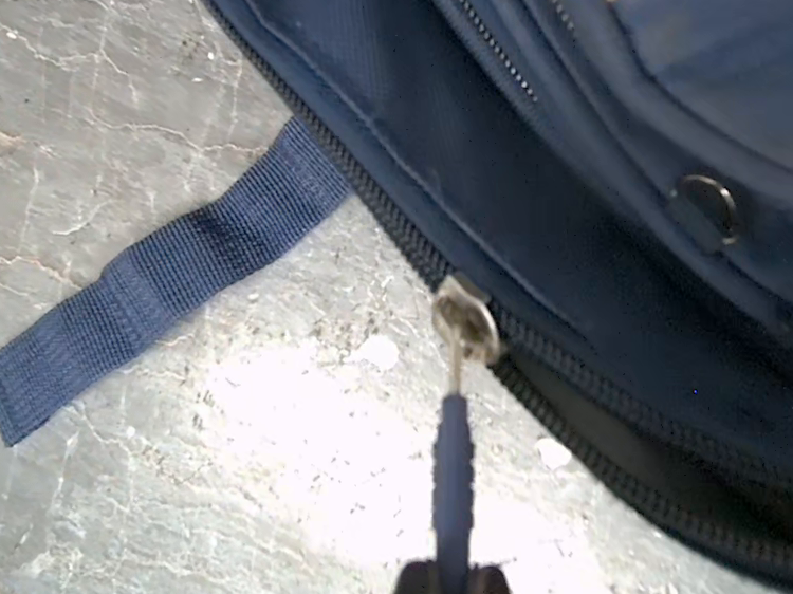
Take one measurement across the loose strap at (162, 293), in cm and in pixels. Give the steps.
Actual size ≈ 2.6 cm
Edge pixels: (127, 248), (183, 320)
Size in the image = √((183 − 127)² + (320 − 248)²) = 91 px
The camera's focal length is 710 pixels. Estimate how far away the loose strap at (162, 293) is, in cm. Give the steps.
Depth = focal length × actual size / size in the image = 710 × 2.6 / 91 = 20.3 cm
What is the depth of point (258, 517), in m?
0.198
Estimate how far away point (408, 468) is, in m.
0.188
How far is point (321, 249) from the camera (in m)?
0.195
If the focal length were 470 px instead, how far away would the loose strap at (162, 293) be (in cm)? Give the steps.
Depth = focal length × actual size / size in the image = 470 × 2.6 / 91 = 13.4 cm
